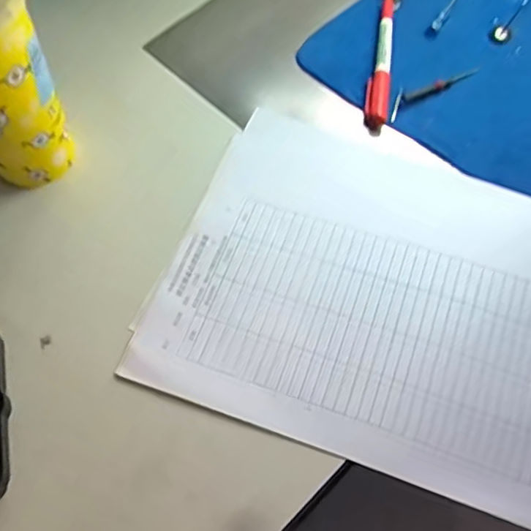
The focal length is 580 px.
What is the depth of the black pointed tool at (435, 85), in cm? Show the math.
Edge pixels: (401, 97), (477, 72)
Actual size across the view ≈ 6.6 cm
Size in pixels = √((477 − 401)² + (97 − 72)²) = 80 px
Distance = focal length × actual size ÷ size in pixels = 580 × 6.6 ÷ 80 = 47.9 cm
